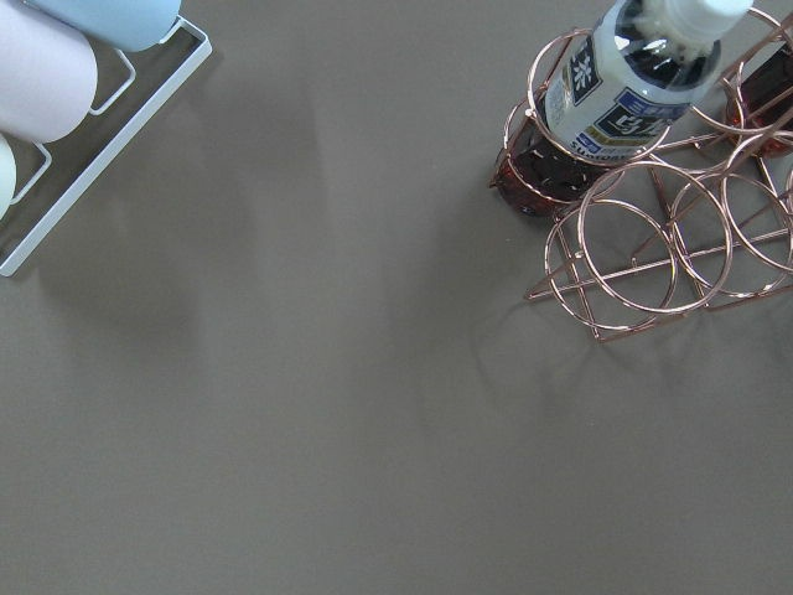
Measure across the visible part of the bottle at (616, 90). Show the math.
Actual span: about 5.9 cm
Edge pixels: (574, 54), (664, 130)
Span in pixels = sqrt((664 - 574)^2 + (130 - 54)^2) = 118 px
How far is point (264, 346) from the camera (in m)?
0.400
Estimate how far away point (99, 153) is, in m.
0.419
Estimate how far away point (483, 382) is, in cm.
40.5
